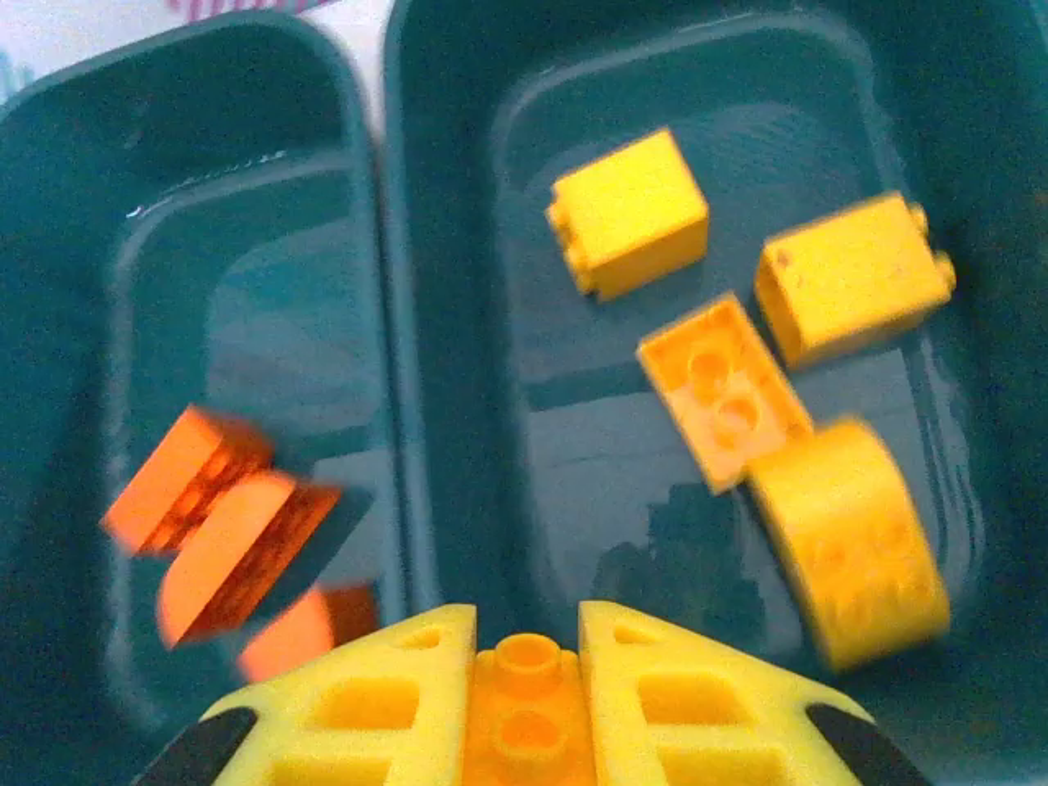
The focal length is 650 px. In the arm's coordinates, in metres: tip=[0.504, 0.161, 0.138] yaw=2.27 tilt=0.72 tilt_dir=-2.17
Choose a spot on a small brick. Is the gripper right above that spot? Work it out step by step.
Small brick: at (528, 729)
Going straight down, the gripper lands at: (526, 637)
Offset right in the picture ≈ 0.005 m
Offset up in the picture ≈ -0.006 m
Picture right, in the arm's axes = (cos(yaw), sin(yaw)) = (cos(2.27), sin(2.27)) = (-0.644, 0.765)
Picture up, in the arm's axes = (-sin(yaw), cos(yaw)) = (-0.765, -0.644)
Move = offset right × picture right + offset up × picture up = 0.005 × (-0.644, 0.765) + (-0.006) × (-0.765, -0.644) = (0.001, 0.008) m
Goal = tip + move = (0.504, 0.161) + (0.001, 0.008) = (0.505, 0.169) m
Length of the move = √(0.001² + 0.008²) = 0.008 m
Lined up (within 0.02 m)? 0.008 < 0.02, so yes
